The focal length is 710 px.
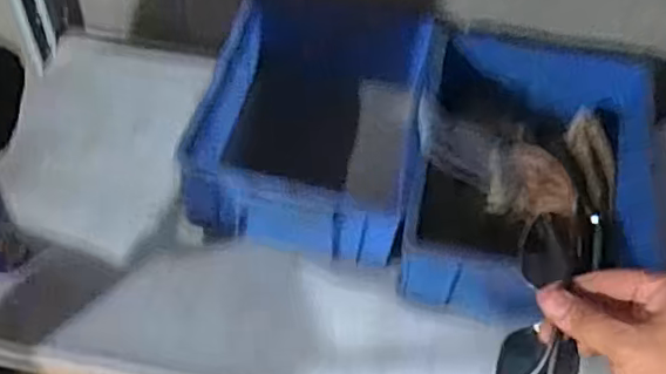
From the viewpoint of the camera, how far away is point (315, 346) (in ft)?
2.539

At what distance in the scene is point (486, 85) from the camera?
2.975 ft

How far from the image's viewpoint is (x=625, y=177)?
2.704 feet

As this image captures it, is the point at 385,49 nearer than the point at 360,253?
No

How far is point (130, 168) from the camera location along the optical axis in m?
0.882

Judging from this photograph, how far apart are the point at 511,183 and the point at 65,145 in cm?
54.6

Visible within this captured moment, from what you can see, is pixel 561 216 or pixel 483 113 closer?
pixel 561 216

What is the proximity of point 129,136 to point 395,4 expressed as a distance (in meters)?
0.386

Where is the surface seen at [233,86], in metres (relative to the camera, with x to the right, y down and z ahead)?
(-0.120, -0.122, 0.865)

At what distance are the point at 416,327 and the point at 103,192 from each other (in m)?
0.404

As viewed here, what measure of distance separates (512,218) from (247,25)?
395 millimetres

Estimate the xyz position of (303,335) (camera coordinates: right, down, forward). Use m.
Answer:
(-0.033, 0.164, 0.778)

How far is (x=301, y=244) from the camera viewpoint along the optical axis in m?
0.815

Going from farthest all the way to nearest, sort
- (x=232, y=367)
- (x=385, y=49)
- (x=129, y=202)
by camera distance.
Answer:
(x=385, y=49) → (x=129, y=202) → (x=232, y=367)

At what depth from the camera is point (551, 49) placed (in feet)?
2.896

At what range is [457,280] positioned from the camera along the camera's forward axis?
752 mm

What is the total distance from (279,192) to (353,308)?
0.154 metres

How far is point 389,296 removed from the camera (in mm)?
795

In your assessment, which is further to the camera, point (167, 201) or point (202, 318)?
point (167, 201)

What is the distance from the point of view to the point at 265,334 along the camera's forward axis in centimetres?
77.8

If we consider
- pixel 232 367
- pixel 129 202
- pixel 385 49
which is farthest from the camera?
pixel 385 49

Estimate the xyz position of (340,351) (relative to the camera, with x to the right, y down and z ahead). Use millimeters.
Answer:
(8, 180, 773)

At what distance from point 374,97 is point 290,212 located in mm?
233
